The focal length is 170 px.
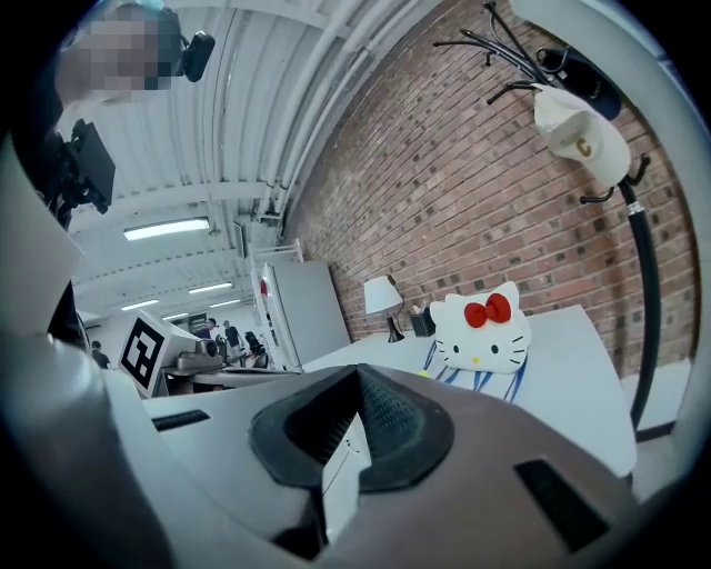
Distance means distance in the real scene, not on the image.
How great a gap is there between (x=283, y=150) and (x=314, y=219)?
2.589 feet

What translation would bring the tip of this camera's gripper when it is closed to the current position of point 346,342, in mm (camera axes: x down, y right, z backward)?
(487, -94, -1392)

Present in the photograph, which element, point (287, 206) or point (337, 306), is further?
point (287, 206)

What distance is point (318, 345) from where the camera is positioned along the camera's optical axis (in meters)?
1.344

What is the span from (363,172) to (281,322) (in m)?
1.285

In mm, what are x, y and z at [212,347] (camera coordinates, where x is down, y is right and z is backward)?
(78, -178, -162)

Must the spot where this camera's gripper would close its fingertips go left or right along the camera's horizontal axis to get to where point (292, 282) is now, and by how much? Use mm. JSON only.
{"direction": "left", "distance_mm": 538}

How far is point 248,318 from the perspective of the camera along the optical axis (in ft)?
13.096

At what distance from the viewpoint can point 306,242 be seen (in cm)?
212.5

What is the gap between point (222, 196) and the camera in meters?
1.707

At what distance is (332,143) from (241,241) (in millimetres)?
2382

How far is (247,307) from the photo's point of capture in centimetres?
405.7

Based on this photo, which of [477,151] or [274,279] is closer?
[477,151]

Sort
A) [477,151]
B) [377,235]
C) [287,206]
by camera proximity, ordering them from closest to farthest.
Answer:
1. [477,151]
2. [377,235]
3. [287,206]

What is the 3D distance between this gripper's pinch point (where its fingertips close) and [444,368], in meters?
0.485

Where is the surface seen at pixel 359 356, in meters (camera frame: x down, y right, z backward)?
(0.389, 0.013, -0.867)

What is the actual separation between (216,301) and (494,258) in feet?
17.221

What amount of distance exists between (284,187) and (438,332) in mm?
2140

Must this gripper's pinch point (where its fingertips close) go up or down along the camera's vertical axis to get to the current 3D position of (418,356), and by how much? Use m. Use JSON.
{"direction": "down", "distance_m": 0.235}

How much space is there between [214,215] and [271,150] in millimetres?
1495

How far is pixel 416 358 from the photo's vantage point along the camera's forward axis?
0.606m

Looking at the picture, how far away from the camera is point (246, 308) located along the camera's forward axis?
403.5 centimetres

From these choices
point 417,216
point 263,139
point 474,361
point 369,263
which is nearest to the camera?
point 474,361

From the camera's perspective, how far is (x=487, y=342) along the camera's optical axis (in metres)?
0.311

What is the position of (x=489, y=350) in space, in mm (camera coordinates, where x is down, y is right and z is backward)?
(150, 299, -307)

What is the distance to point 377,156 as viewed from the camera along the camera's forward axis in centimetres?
93.6

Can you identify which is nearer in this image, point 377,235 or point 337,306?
point 377,235
